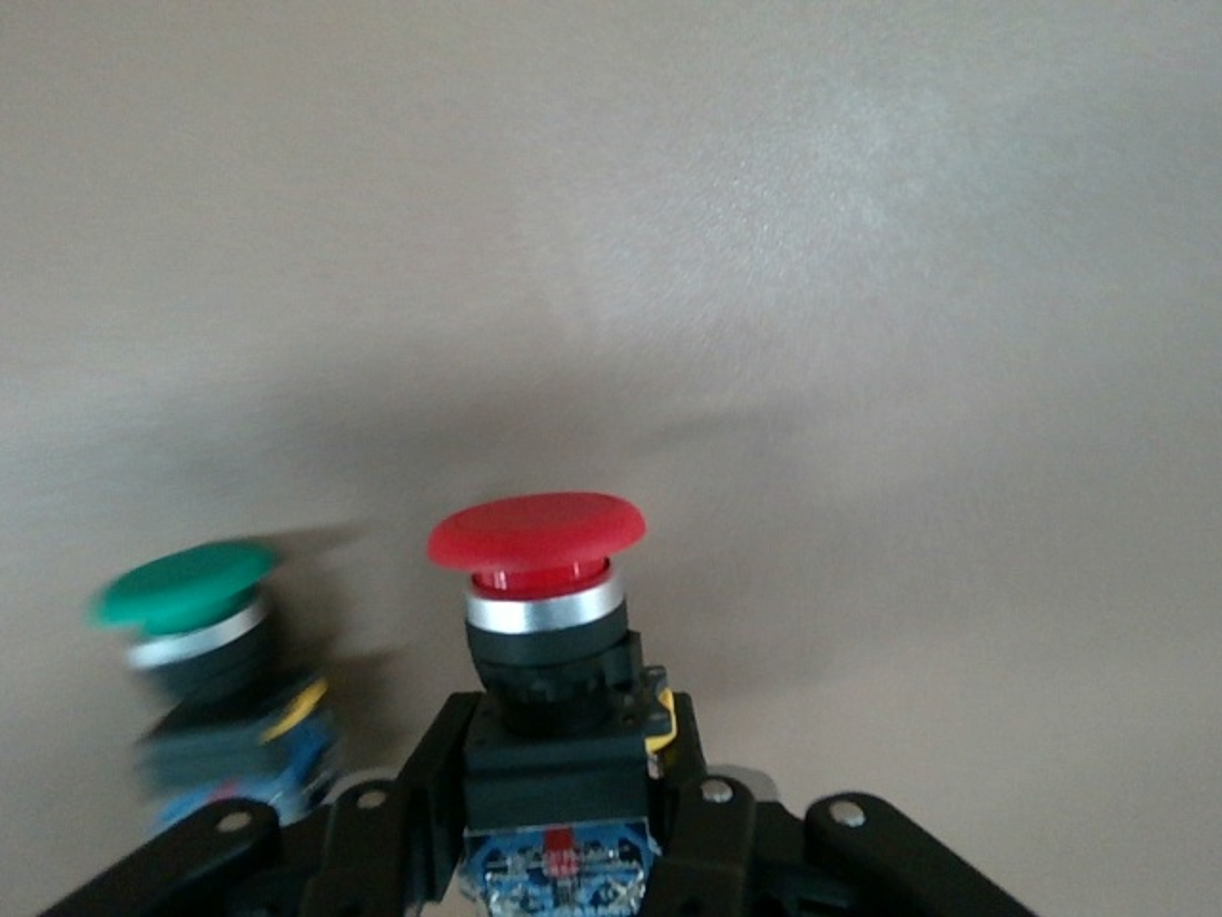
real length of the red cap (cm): 3.9
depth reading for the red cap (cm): 13.1
